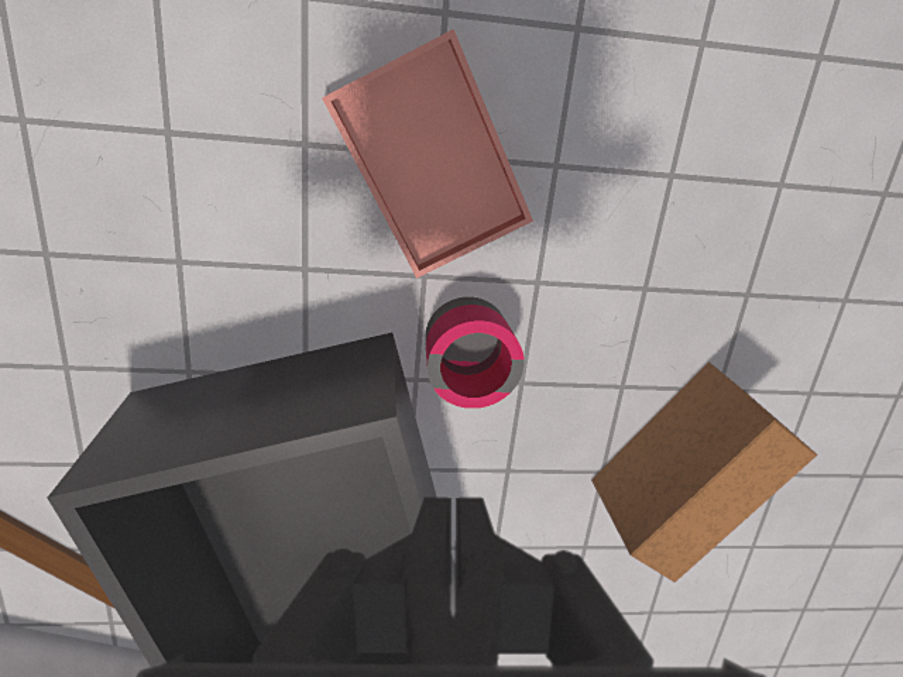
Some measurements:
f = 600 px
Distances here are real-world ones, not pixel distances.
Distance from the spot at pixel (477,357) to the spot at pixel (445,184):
3 inches
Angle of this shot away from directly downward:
24°
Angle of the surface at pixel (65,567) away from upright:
90°
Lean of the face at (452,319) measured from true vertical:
1°
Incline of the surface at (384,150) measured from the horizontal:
0°
